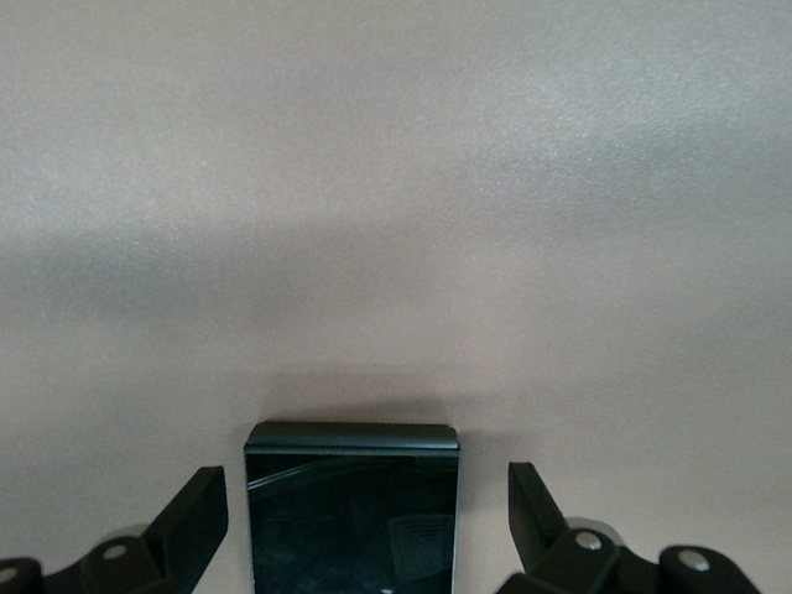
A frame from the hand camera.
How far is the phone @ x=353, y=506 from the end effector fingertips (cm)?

1.2 centimetres

